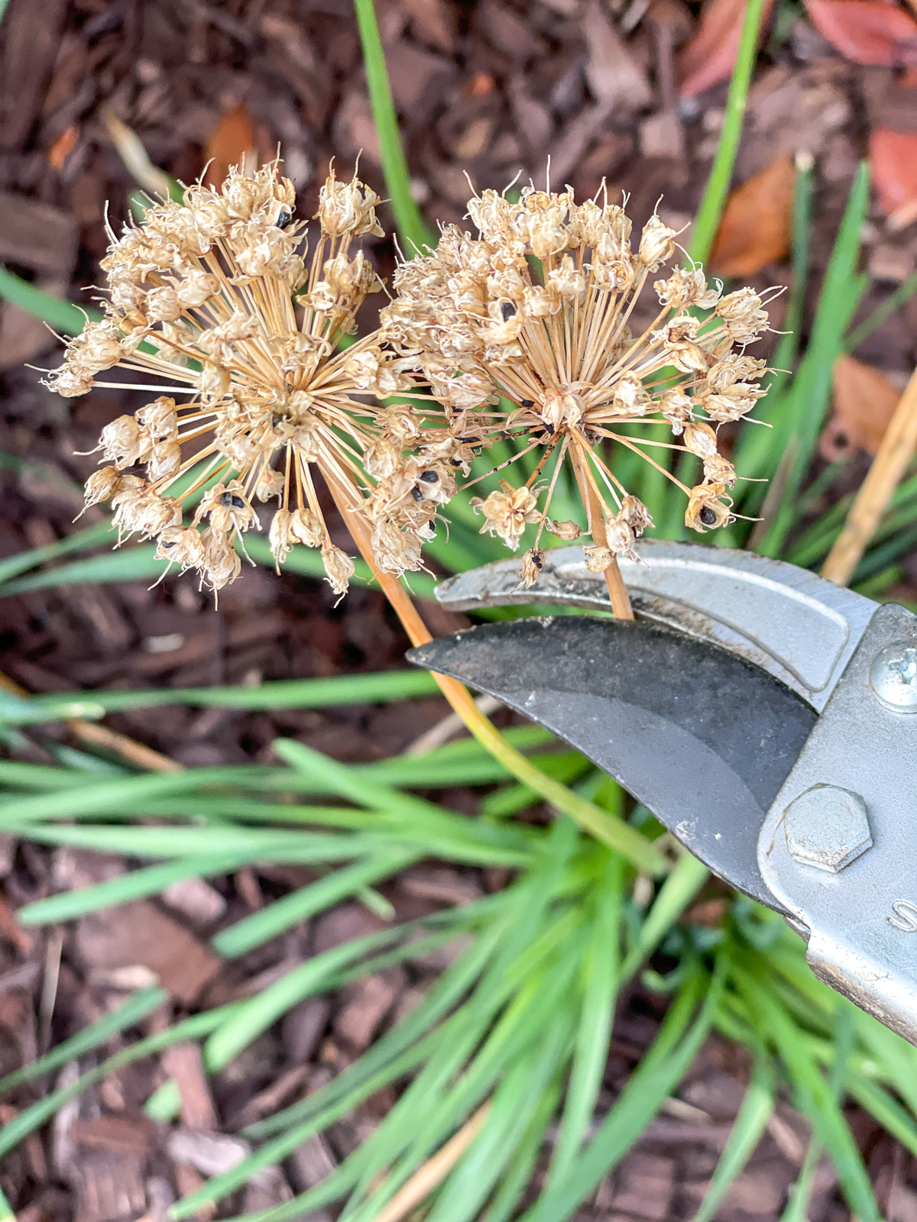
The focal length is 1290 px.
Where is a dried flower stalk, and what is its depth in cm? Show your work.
Position in the image: (576, 363)
Edge pixels: (452, 227), (723, 521)
Size in the image = sqrt((723 - 452)**2 + (521 - 227)**2) = 400 px
Real size ~ 4.8 cm
Depth = focal length * real size / size in the image = 1290 * 4.8 / 400 = 15.5 cm
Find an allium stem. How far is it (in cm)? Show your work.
Position in the image: (495, 738)
Edge pixels: (338, 504), (649, 871)
Size in the image = sqrt((649 - 338)**2 + (871 - 504)**2) = 481 px
Real size ~ 7.4 cm
Depth = focal length * real size / size in the image = 1290 * 7.4 / 481 = 19.8 cm
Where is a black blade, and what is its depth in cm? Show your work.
Position in the image: (649, 719)
Edge pixels: (440, 638), (778, 788)
Size in the image = sqrt((778 - 440)**2 + (788 - 638)**2) = 370 px
Real size ~ 4.9 cm
Depth = focal length * real size / size in the image = 1290 * 4.9 / 370 = 17.1 cm
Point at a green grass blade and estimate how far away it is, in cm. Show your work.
Position in the image: (821, 358)
Edge pixels: (769, 553), (868, 168)
Size in the image = sqrt((868 - 769)**2 + (553 - 168)**2) = 398 px
Real size ~ 7.5 cm
Depth = focal length * real size / size in the image = 1290 * 7.5 / 398 = 24.3 cm
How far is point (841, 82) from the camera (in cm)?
29.9
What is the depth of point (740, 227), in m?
0.293
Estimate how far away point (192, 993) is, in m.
0.261
